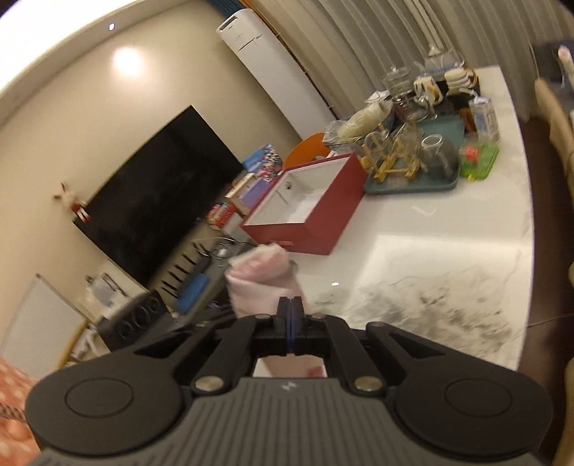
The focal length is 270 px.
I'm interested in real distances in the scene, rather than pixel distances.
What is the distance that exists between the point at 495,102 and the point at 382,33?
1.673 metres

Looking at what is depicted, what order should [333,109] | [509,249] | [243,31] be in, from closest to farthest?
[509,249], [243,31], [333,109]

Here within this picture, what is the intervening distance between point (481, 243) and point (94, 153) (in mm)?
2159

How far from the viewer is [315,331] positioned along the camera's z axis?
3.77 inches

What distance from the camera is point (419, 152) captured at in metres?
0.497

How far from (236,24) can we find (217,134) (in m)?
1.027

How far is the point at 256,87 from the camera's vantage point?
2.251 meters

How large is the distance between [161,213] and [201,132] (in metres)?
0.721

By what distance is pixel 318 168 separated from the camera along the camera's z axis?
710 mm

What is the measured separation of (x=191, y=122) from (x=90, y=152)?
82.5 centimetres

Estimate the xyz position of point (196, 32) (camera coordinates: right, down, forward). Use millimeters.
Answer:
(-884, -2074, 1815)

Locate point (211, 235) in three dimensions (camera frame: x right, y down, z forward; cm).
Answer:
(-60.9, -11.0, 206.5)

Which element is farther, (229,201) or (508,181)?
(229,201)

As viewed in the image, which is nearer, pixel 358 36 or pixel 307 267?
pixel 307 267

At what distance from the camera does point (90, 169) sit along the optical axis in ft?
4.809

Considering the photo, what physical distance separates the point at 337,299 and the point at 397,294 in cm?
11.4

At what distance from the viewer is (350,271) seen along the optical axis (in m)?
0.495

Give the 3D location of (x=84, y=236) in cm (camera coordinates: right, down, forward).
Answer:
(-145.7, -9.2, 149.9)

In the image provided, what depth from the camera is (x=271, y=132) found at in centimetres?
240.3

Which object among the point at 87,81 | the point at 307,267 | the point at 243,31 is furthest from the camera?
the point at 243,31

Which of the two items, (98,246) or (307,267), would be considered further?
(98,246)

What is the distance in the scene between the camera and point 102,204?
1.503 m

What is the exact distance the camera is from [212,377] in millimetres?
60
